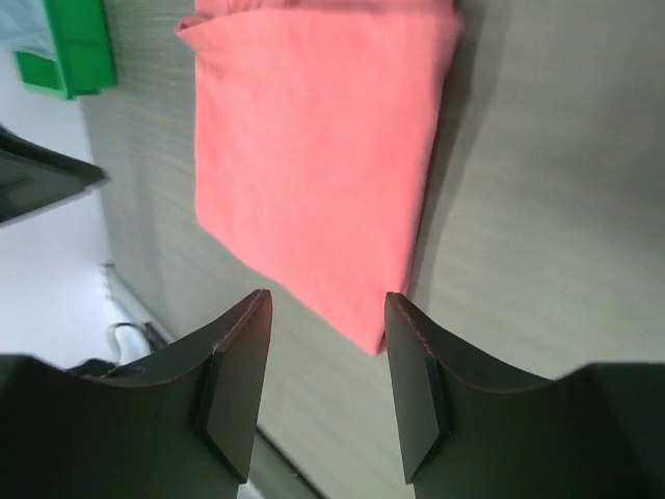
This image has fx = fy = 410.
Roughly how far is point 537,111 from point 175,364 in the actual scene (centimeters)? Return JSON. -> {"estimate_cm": 17.2}
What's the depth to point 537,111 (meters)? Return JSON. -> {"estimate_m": 0.173}
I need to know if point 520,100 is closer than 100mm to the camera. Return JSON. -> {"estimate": false}
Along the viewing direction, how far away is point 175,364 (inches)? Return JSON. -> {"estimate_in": 3.0}
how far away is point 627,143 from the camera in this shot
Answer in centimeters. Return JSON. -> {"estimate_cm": 15.4}
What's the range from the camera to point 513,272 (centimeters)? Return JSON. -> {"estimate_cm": 20.1}
